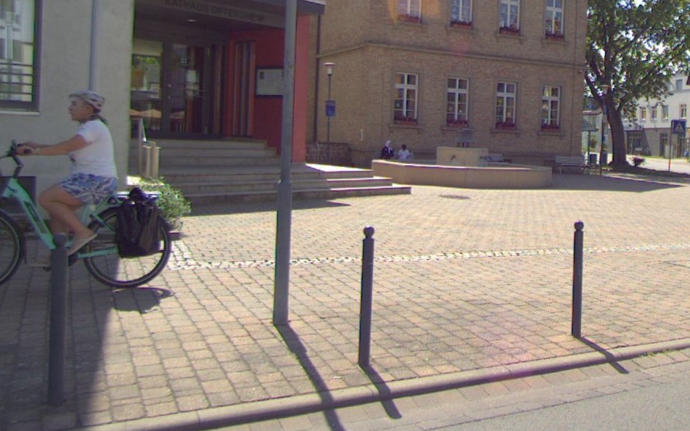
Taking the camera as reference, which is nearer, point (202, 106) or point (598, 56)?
point (202, 106)

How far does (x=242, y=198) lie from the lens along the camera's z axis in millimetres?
13760

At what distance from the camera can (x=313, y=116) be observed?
3575 centimetres

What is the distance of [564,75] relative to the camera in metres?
32.6

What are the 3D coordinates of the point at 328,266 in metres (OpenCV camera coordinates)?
(-0.15, 0.53, 8.07)

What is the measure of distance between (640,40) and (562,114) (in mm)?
12279

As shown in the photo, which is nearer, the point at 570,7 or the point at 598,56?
the point at 570,7

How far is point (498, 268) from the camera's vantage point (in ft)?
26.3

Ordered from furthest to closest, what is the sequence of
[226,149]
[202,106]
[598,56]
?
[598,56], [202,106], [226,149]

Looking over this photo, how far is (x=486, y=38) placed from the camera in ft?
102

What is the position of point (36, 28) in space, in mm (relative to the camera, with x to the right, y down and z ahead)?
(-3964, -2388, 10174)

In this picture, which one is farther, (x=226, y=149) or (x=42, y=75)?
(x=226, y=149)

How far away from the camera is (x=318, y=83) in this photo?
115ft

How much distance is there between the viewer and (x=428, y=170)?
21585 millimetres

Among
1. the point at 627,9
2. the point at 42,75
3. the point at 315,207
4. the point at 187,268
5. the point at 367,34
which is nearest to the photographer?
the point at 187,268

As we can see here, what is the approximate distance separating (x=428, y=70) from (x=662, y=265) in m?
23.0

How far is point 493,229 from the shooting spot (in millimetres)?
11109

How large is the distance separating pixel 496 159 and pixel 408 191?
1096 cm

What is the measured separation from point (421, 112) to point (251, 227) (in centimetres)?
2088

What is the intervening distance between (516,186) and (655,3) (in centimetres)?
2186

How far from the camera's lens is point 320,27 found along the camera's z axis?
114ft

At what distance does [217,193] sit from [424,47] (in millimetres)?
18591

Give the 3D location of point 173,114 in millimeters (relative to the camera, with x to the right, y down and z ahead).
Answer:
(-4827, -2859, 21834)
